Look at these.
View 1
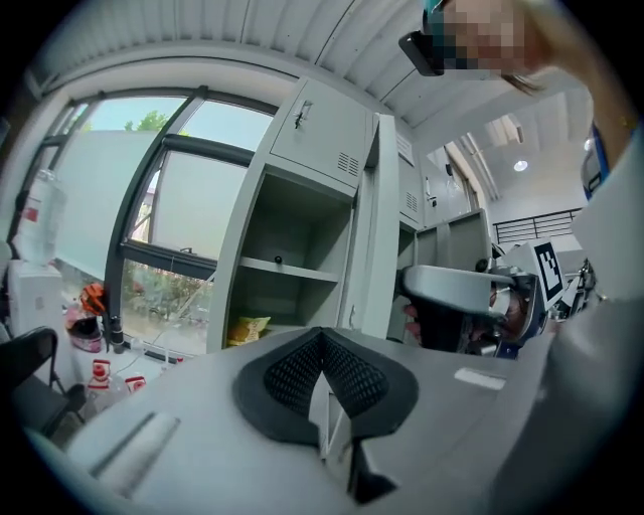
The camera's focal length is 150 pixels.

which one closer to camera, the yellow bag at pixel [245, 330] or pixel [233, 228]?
Pixel [233, 228].
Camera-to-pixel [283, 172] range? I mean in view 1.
0.330 m.
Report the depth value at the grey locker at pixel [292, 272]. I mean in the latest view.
0.341 m.
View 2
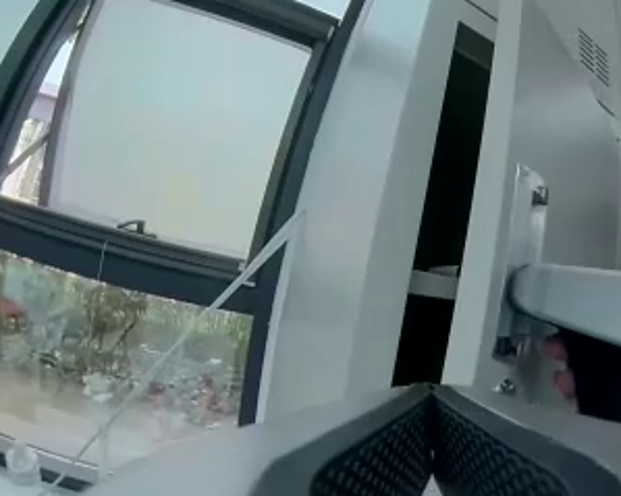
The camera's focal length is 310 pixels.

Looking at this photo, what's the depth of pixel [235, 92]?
0.971 m.
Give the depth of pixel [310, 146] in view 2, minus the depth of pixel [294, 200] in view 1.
0.430 m.
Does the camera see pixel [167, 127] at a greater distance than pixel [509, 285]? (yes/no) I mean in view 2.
Yes.
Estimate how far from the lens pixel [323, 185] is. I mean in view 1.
0.365 m.
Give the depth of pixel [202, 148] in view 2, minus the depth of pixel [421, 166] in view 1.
0.380 m.
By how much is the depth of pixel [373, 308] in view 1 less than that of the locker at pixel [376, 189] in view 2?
0.086 m.
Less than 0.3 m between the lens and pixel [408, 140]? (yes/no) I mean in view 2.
Yes.
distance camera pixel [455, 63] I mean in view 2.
0.250 m.
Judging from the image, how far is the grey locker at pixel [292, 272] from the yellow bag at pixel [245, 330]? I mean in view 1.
0.197 m.
